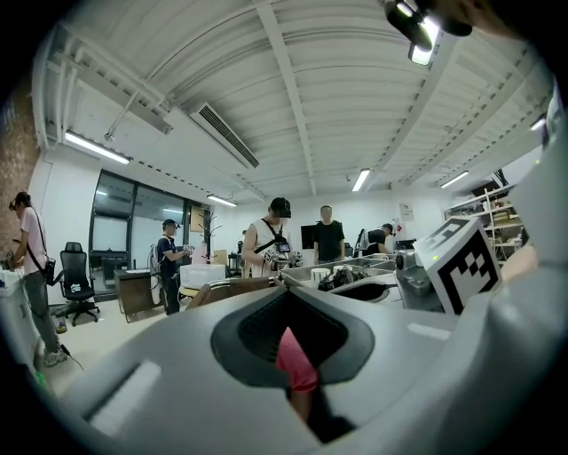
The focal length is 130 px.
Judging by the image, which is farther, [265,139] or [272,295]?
[265,139]

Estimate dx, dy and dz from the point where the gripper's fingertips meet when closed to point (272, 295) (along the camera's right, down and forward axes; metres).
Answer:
(-0.017, 0.000, -0.022)

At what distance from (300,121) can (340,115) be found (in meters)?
0.669

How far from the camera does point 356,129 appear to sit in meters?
1.949

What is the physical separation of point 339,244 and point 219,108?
9.490ft

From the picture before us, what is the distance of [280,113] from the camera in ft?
5.780

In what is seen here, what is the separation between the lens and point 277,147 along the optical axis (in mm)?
2496

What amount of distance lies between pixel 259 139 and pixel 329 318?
108.03 inches

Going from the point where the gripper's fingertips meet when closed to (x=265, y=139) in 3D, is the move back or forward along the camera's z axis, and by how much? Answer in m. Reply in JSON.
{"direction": "forward", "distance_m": 2.168}

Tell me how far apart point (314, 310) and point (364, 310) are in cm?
2.9

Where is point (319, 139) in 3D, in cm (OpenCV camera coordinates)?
(67.3, -152.3, 225.9)

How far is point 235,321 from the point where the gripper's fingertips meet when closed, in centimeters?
6.2

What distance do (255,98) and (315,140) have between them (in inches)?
51.51

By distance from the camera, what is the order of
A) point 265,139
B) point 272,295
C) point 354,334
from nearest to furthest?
1. point 354,334
2. point 272,295
3. point 265,139

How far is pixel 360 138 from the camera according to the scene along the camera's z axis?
2.134m

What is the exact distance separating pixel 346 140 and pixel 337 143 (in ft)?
0.597

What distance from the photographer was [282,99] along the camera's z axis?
5.005 ft

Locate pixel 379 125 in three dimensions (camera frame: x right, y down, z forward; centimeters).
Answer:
(170.1, -169.7, 178.7)

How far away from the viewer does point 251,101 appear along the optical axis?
5.026 ft

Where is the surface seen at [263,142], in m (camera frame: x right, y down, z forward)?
(-0.405, -1.496, 2.338)

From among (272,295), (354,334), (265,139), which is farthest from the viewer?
(265,139)

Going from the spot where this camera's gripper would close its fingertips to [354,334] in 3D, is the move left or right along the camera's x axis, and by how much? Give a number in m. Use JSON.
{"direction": "right", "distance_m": 0.024}

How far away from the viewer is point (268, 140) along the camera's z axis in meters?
2.310

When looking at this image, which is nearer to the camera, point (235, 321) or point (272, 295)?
point (235, 321)

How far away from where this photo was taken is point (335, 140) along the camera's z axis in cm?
226.3

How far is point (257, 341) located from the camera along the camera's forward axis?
6.5cm
